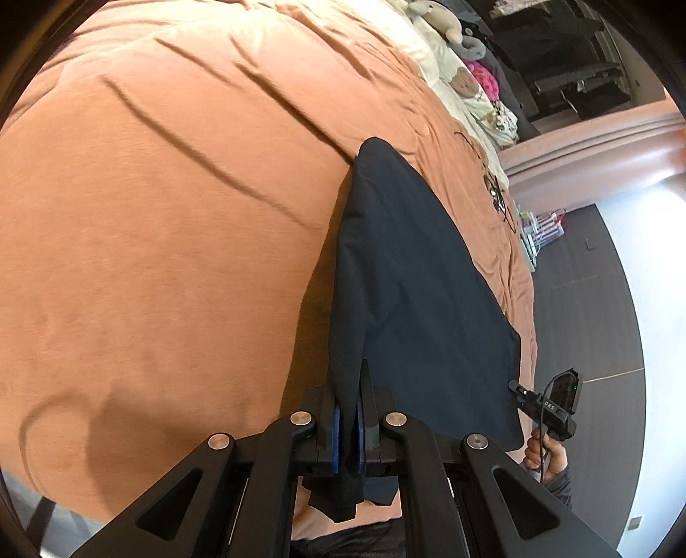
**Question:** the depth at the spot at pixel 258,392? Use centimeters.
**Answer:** It's 14.6 cm away.

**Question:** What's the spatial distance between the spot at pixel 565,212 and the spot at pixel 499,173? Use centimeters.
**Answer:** 105.1 cm

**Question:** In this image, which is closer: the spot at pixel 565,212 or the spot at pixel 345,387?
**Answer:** The spot at pixel 345,387 is closer to the camera.

